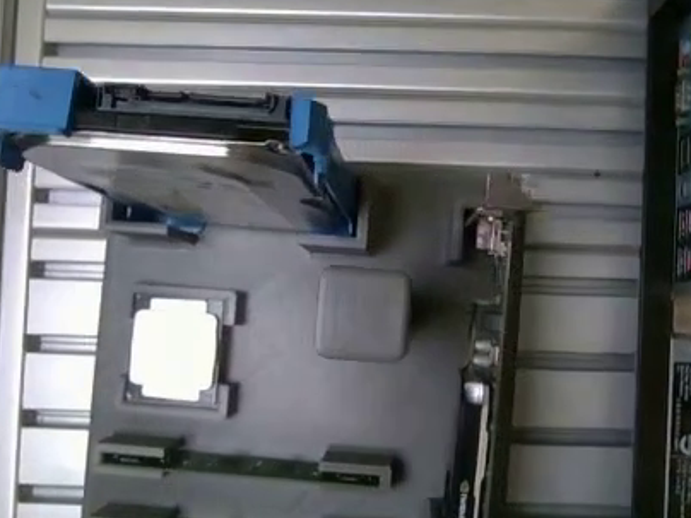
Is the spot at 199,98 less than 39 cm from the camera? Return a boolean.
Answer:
True
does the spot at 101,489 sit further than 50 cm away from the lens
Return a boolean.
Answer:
False
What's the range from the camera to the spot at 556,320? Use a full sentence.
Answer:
The camera is separated from the spot at 556,320 by 33.6 cm.
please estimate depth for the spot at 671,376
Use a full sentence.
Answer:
The spot at 671,376 has a depth from the camera of 31.0 cm.
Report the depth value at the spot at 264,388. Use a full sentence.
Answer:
The distance from the camera to the spot at 264,388 is 34.4 cm.
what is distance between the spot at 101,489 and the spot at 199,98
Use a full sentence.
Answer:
The Euclidean distance from the spot at 101,489 to the spot at 199,98 measures 23.0 cm.
